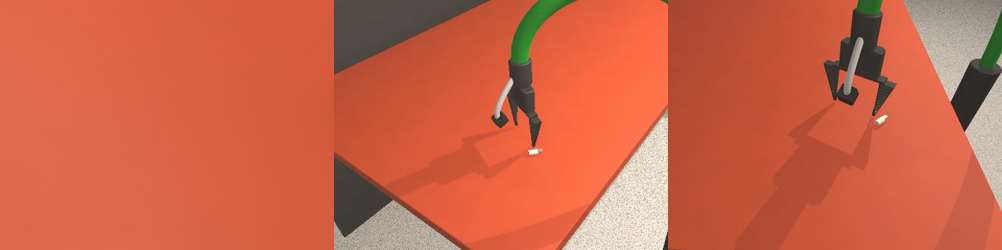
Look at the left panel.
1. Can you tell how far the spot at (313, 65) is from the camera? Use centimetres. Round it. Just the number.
10
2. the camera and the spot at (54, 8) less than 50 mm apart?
No.
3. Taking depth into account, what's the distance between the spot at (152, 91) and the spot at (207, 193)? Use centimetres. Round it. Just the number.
4
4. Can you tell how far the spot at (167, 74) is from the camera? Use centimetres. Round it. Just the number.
9
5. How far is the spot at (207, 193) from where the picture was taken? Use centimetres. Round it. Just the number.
13
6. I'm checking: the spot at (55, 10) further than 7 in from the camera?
No.
